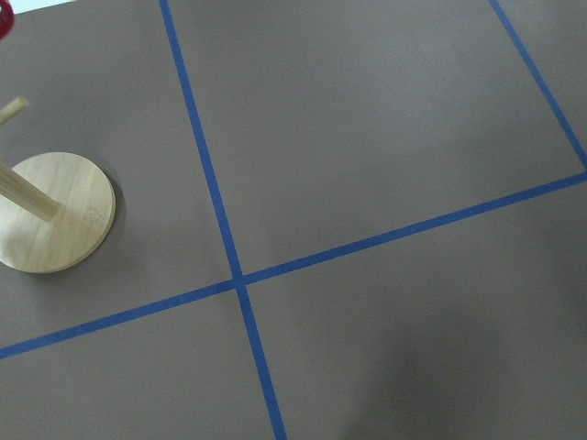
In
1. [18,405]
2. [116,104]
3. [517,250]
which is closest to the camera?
[18,405]

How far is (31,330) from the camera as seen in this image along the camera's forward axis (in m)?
0.400

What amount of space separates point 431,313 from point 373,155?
0.575 feet

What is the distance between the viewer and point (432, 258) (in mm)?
431

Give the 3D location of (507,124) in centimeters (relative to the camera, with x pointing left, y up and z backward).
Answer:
(-24.2, 11.0, -48.1)

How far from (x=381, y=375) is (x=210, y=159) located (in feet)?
0.912

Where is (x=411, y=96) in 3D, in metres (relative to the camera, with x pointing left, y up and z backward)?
(-0.135, 0.144, -0.488)

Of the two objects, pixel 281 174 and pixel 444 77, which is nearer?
pixel 281 174

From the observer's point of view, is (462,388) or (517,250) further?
(517,250)

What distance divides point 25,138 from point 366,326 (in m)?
0.411

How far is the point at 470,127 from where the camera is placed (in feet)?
1.567

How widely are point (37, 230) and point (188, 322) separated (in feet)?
0.576

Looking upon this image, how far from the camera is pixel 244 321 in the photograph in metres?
0.408

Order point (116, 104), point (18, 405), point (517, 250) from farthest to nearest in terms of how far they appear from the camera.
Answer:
1. point (116, 104)
2. point (517, 250)
3. point (18, 405)

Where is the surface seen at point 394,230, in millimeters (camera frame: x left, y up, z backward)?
(-104, -9, -439)

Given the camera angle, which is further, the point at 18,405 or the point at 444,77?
the point at 444,77

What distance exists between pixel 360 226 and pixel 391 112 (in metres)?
0.142

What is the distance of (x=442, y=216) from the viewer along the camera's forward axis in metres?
0.445

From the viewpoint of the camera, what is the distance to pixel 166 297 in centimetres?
41.2

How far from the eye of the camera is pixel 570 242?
1.442ft

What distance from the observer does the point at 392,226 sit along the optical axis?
440mm

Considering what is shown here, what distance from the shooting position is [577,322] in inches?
16.31

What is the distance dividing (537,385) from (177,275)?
357 millimetres
